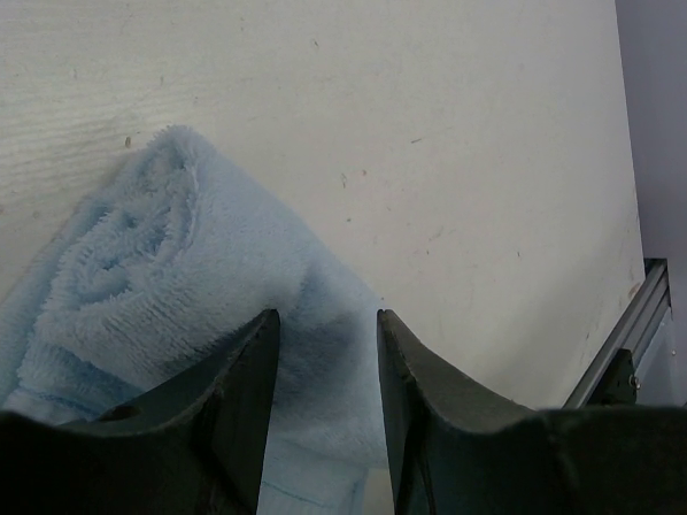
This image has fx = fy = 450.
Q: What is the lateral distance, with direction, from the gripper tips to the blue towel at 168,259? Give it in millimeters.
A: 46 millimeters left
